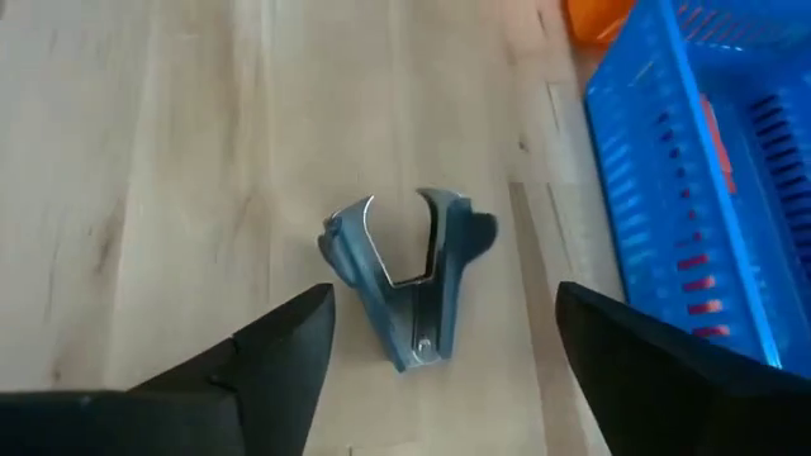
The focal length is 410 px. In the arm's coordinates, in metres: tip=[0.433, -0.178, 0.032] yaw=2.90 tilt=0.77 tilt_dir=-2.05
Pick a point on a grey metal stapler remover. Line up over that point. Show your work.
Grey metal stapler remover: at (434, 312)
Going straight down, the gripper lands at: (434, 310)
Error right in the picture ≈ 0.000 m
Error up in the picture ≈ -0.001 m
Picture right, in the arm's axes = (cos(yaw), sin(yaw)) = (cos(2.90), sin(2.90)) = (-0.971, 0.239)
Picture up, in the arm's axes = (-sin(yaw), cos(yaw)) = (-0.239, -0.971)
Move = error right * picture right + error up * picture up = 0.000 * (-0.971, 0.239) + (-0.001) * (-0.239, -0.971) = (0.000, 0.001) m
Goal = tip + move = (0.433, -0.178) + (0.000, 0.001) = (0.433, -0.177) m
Length of the move = sqrt(0.000^2 + 0.001^2) = 0.001 m
Already lined up (within 0.02 m)? 0.001 < 0.02, so yes
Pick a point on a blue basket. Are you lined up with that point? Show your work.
Blue basket: at (692, 190)
Going straight down, the gripper lands at: (434, 310)
Error right in the picture ≈ 0.075 m
Error up in the picture ≈ 0.034 m
Picture right, in the arm's axes = (cos(yaw), sin(yaw)) = (cos(2.90), sin(2.90)) = (-0.971, 0.239)
Picture up, in the arm's axes = (-sin(yaw), cos(yaw)) = (-0.239, -0.971)
Move = error right * picture right + error up * picture up = 0.075 * (-0.971, 0.239) + 0.034 * (-0.239, -0.971) = (-0.081, -0.015) m
Goal = tip + move = (0.433, -0.178) + (-0.081, -0.015) = (0.352, -0.193) m
Length of the move = sqrt((-0.081)^2 + (-0.015)^2) = 0.082 m
Lined up (within 0.02 m)? 0.082 >= 0.02, so no
